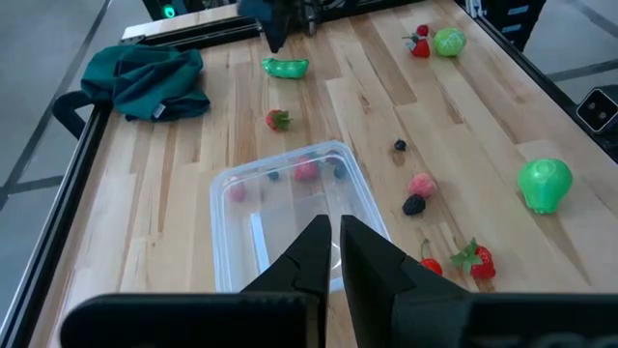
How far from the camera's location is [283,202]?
42.0 centimetres

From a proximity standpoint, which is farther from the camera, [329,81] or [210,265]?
[329,81]

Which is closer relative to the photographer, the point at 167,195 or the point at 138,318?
the point at 138,318

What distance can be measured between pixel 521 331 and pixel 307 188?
39.9 cm

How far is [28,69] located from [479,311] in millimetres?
3862

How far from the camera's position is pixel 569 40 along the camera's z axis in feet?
6.509

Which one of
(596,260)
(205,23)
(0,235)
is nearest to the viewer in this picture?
(596,260)

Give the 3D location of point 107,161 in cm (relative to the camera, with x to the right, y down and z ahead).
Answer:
(-34.6, -2.6, 52.7)

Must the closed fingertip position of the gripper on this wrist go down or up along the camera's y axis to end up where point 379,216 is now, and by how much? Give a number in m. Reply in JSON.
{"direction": "down", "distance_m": 0.028}

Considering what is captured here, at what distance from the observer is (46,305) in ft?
1.254

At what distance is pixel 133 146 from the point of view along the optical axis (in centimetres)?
54.2

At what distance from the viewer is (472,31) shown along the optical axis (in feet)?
1.997

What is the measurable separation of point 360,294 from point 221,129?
499 mm

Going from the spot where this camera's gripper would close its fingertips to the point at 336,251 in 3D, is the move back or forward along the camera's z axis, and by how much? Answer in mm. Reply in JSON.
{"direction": "forward", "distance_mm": 249}

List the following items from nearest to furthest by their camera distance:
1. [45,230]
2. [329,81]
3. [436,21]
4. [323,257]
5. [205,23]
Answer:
[323,257], [45,230], [329,81], [436,21], [205,23]

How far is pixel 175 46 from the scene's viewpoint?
0.708 metres

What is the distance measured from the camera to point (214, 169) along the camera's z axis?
1.579 feet

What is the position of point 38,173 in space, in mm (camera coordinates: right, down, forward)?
(-1716, -22, 1941)

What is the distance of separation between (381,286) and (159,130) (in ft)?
1.902

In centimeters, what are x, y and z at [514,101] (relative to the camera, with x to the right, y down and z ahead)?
(31.5, -11.6, 48.1)

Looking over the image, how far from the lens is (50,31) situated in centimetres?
316.2

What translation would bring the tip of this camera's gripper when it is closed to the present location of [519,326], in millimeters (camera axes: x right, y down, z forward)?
(15, -1, -73)

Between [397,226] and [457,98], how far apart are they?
260mm

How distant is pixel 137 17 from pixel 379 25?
3.320m

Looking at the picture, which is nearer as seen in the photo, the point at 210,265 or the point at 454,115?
the point at 210,265

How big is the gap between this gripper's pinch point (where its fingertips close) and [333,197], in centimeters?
31.0

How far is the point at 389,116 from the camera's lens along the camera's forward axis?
49.8 cm
